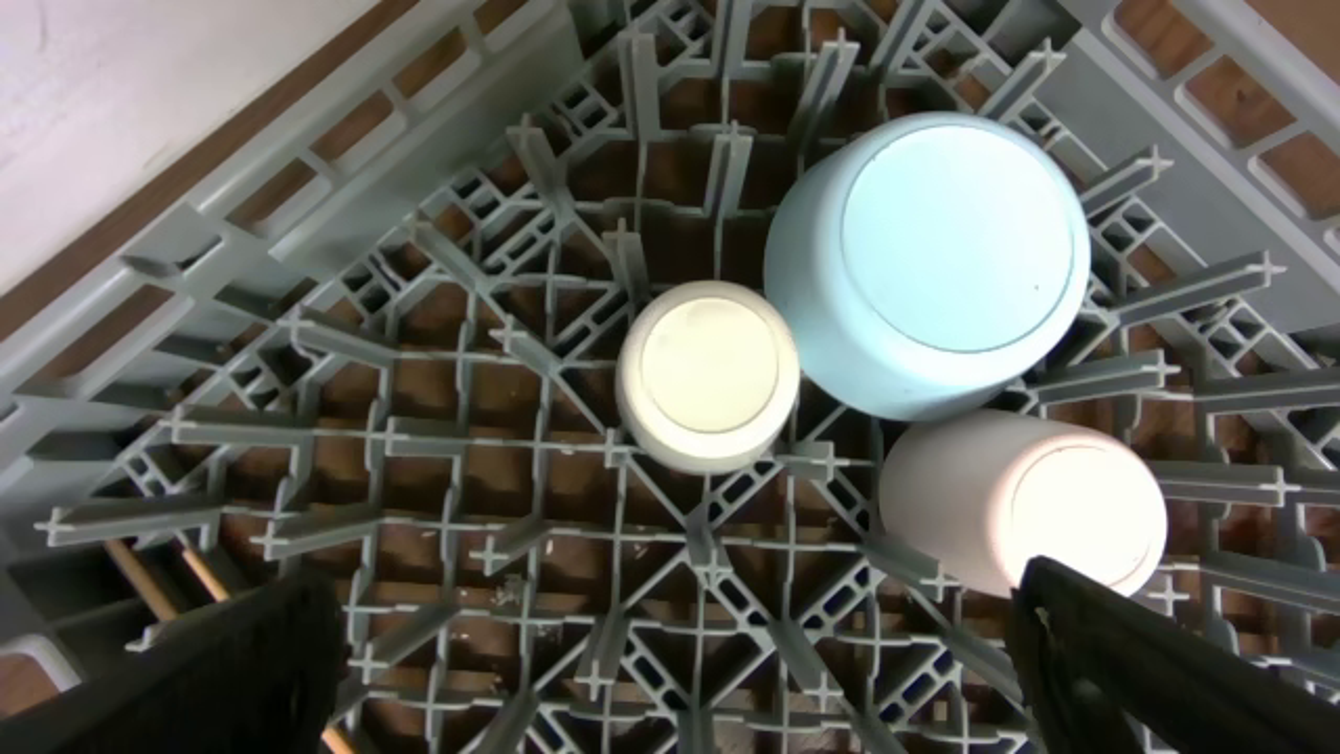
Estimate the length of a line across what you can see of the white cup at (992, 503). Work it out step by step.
True size ≈ 10.0 cm
Edge pixels: (880, 503), (1163, 503)
Size in the image = 1163 - 880 = 283 px
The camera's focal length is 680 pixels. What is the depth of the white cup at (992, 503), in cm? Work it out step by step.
Distance = focal length × true size / size in the image = 680 × 10.0 / 283 = 24.0 cm
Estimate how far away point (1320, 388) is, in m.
0.265
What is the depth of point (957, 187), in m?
0.233
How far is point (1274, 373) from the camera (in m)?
0.313
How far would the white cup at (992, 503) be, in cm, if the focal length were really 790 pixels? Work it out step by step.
Distance = focal length × true size / size in the image = 790 × 10.0 / 283 = 27.9 cm
